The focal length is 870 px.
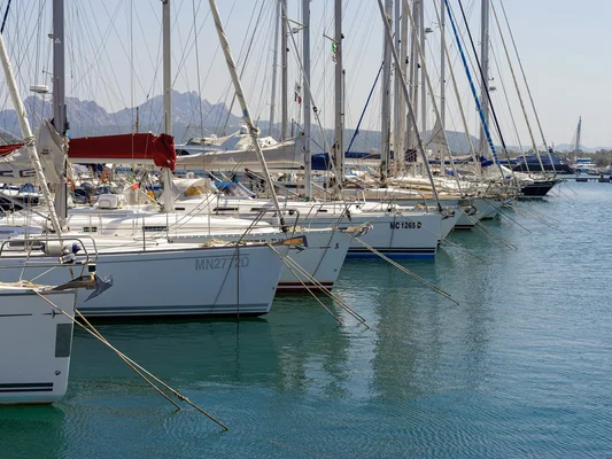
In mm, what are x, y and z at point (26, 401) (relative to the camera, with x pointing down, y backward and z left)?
(2423, -12281, 3938)

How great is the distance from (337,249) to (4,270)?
8.46 metres

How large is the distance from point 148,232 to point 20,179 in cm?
337

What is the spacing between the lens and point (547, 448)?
38.8ft

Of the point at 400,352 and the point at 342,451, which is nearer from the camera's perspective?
the point at 342,451

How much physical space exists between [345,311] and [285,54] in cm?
1936

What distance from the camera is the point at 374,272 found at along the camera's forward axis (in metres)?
27.5

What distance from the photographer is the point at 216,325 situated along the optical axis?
18153mm

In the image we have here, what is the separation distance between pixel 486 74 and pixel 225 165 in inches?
1151

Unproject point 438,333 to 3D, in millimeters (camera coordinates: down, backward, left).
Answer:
(2217, -18584, -2817)

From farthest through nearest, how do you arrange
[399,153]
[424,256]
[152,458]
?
[399,153] → [424,256] → [152,458]

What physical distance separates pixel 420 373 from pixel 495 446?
11.3 ft

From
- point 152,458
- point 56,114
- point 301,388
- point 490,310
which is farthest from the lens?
point 490,310

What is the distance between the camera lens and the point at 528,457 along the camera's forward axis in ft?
37.9

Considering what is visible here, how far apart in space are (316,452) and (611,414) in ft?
15.9

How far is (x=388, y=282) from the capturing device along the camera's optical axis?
1006 inches

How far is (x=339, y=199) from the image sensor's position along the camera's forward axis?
99.4 feet

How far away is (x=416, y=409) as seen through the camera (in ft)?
43.5

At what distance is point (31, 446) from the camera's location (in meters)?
11.6

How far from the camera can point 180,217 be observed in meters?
22.7

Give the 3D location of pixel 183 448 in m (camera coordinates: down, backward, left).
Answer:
(2.90, -11.55, 1.63)

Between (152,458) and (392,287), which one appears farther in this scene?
(392,287)
